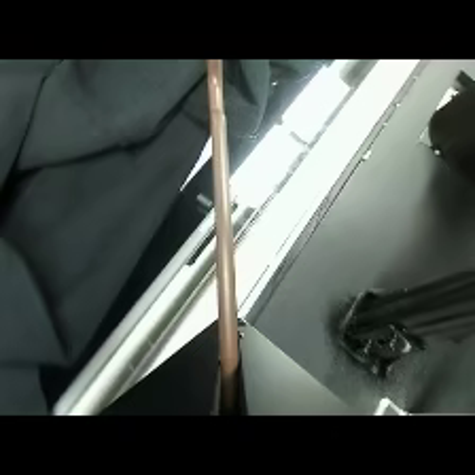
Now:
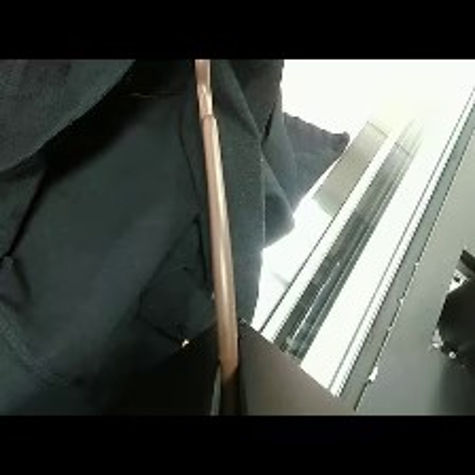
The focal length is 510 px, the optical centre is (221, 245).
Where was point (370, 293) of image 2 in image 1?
[361, 99]
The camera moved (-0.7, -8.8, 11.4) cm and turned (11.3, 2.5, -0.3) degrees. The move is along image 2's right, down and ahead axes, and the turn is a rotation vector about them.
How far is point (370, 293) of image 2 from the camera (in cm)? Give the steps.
Same point in image 1: (361, 99)
Lens distortion: small
Without the rotation = (361, 99) rotated by (-11.3, -2.5, 0.3) degrees = (333, 205)
Disparity in y = 205 - 293 = -88 px
Pixels from centre = 205 - 245 = -40 px
Depth = (focal length · move down - pixels from centre · move ahead) / disparity = (510 · (-8.8) - (-40) · 11.4) / (-88) = (-4488 - (-456)) / (-88) = -4032 / (-88) = 45.8 cm
